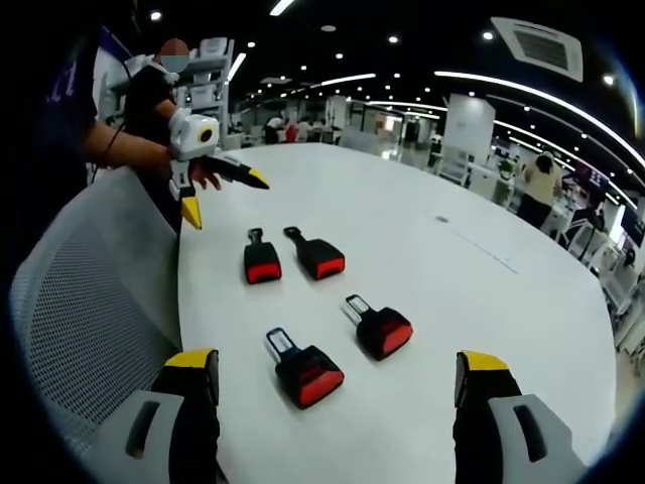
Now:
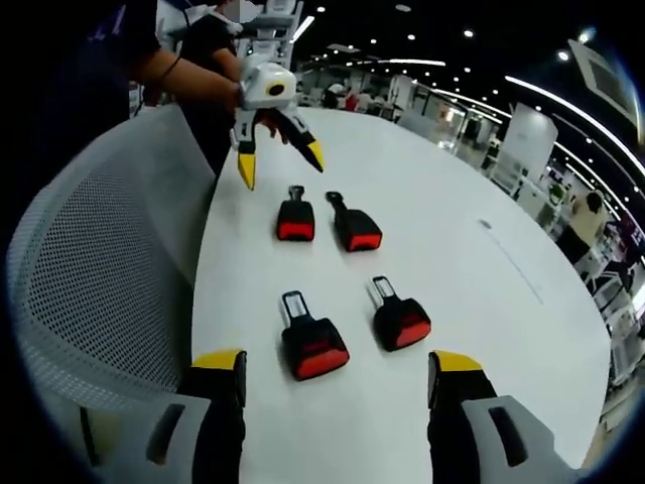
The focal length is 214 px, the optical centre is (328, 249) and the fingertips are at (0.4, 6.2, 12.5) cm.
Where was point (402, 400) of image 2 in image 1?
[406, 401]
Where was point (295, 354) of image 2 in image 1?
[293, 385]
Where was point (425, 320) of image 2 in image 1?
[405, 323]
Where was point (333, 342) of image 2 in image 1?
[324, 365]
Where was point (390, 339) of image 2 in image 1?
[377, 349]
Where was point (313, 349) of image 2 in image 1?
[308, 377]
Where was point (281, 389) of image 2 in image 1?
[289, 421]
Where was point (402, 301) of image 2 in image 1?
[378, 313]
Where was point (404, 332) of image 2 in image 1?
[388, 339]
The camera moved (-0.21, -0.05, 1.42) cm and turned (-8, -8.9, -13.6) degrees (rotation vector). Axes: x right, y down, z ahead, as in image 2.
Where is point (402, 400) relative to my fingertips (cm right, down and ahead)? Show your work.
Match in image 1: (406, 401)
Lens distortion: too large to triangulate
Depth ≈ 16.0 cm
Right of the camera ≈ 7.1 cm
Down from the camera ≈ 14.6 cm
From the fingertips = (right, down, depth) - fingertips = (7.1, 14.6, 16.0) - (0.4, 6.2, 12.5) = (6.7, 8.4, 3.5) cm
Is that point where the fingertips would close? no
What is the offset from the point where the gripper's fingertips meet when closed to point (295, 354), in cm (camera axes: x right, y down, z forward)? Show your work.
Match in image 1: (293, 385)
Lens distortion: too large to triangulate
Depth ≈ 16.0 cm
Right of the camera ≈ -2.7 cm
Down from the camera ≈ 8.6 cm
From the fingertips = (right, down, depth) - fingertips = (-2.7, 8.6, 16.0) - (0.4, 6.2, 12.5) = (-3.1, 2.4, 3.5) cm
Is that point where the fingertips would close? no
